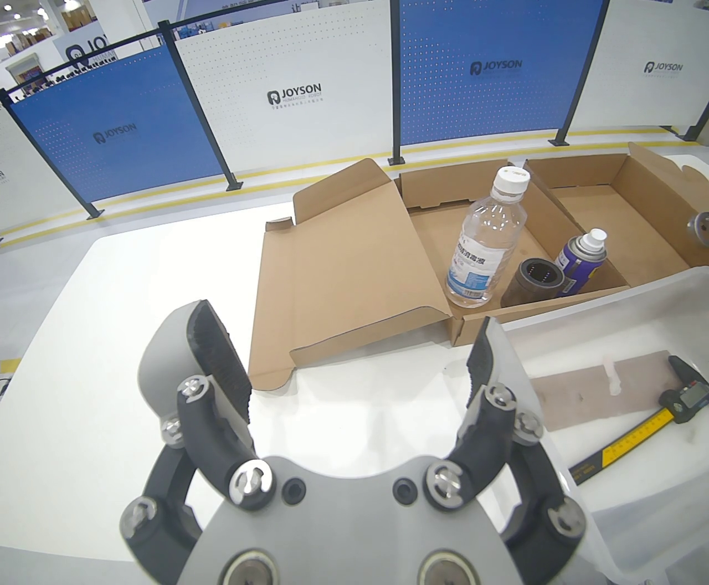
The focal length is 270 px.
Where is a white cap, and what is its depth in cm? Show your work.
Position in the image: (510, 183)
Opposite edges: (495, 178), (526, 189)
Span in pixels = sqrt((526 - 495)**2 + (189 - 178)**2) = 33 px
True span ~ 3.1 cm
Distance = focal length * true span / span in pixels = 270 * 3.1 / 33 = 25.4 cm
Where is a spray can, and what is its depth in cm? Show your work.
Position in the image: (584, 252)
Opposite edges: (563, 248), (593, 275)
Span in pixels = sqrt((593 - 563)**2 + (275 - 248)**2) = 40 px
True span ~ 4.5 cm
Distance = focal length * true span / span in pixels = 270 * 4.5 / 40 = 30.4 cm
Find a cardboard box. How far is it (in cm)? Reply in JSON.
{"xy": [360, 267], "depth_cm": 39.1}
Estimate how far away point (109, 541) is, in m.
0.256
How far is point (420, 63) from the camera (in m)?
1.789
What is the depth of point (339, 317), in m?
0.357
